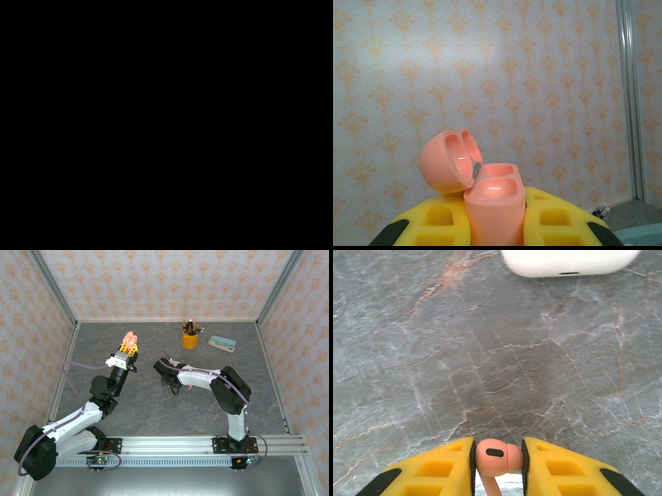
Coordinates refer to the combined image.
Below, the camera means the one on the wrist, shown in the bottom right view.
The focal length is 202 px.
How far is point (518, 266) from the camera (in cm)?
8.7
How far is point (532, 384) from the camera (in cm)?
10.1
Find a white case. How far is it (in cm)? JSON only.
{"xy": [569, 261], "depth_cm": 8.2}
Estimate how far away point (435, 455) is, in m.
0.072
